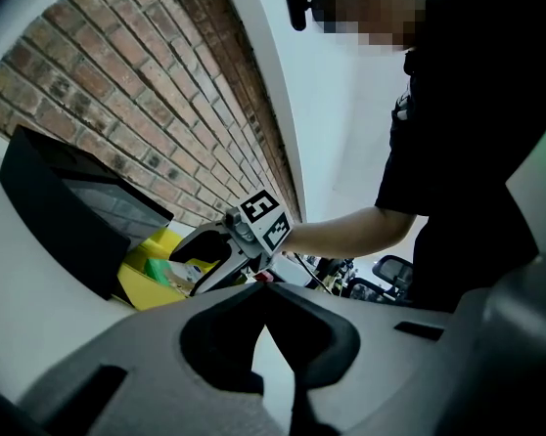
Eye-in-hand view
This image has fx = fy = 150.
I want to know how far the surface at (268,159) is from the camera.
approx. 88.5 cm
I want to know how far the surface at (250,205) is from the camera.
approx. 22.9 cm
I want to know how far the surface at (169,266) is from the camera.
approx. 18.9 cm
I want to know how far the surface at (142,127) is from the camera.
approx. 27.0 cm
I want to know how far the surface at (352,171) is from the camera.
approx. 311.0 cm
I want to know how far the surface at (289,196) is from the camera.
approx. 151.4 cm
